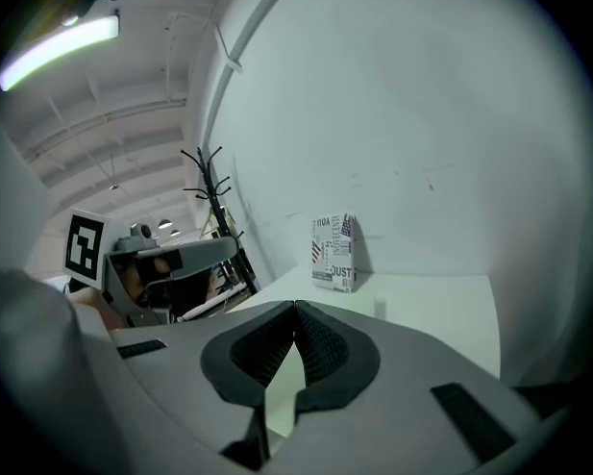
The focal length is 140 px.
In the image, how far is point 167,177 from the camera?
3.216 meters

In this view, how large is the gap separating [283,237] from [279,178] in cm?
33.0

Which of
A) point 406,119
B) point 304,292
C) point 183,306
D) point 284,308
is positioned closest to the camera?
point 284,308

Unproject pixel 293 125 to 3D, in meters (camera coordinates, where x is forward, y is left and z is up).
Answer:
(0.504, 0.009, 0.458)

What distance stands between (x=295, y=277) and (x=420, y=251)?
526 millimetres

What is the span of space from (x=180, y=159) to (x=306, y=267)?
4475mm

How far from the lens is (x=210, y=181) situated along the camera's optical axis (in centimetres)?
88.3

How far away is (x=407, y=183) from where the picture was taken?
0.313 meters

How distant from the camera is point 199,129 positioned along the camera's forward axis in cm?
136.9

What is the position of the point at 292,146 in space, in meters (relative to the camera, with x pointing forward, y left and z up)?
(0.552, 0.015, 0.384)

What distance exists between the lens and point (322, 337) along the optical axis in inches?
2.90

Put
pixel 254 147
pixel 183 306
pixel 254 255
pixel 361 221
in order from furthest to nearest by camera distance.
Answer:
pixel 254 255, pixel 254 147, pixel 361 221, pixel 183 306

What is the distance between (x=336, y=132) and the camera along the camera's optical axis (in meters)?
0.397

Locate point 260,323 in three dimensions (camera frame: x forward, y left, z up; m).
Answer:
(0.075, 0.020, -0.049)

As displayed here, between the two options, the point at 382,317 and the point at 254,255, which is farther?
the point at 254,255

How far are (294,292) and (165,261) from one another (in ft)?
1.711

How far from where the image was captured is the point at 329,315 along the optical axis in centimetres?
8.3

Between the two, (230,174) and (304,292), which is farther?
(230,174)

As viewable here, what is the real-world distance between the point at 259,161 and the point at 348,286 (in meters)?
0.764

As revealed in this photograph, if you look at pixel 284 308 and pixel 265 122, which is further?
pixel 265 122

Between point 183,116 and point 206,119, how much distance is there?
2.115m

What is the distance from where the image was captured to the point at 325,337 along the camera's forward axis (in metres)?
0.072

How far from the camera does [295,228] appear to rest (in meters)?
0.729
